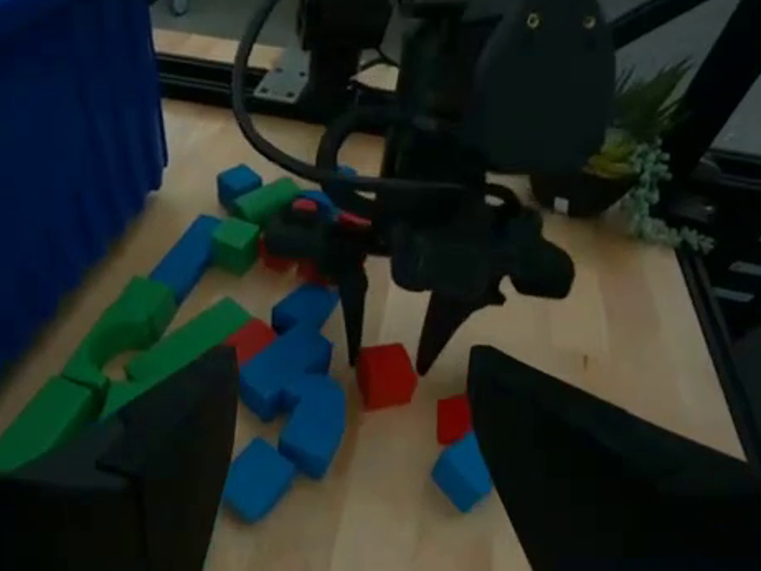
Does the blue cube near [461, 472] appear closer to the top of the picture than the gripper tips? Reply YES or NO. NO
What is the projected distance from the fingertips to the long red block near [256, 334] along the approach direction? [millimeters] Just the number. 241
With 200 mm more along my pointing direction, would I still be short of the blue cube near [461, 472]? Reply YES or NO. NO
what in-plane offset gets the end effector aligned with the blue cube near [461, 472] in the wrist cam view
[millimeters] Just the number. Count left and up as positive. -74, -148
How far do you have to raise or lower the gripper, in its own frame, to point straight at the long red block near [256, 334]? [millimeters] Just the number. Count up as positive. -108
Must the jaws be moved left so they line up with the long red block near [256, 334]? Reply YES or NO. YES
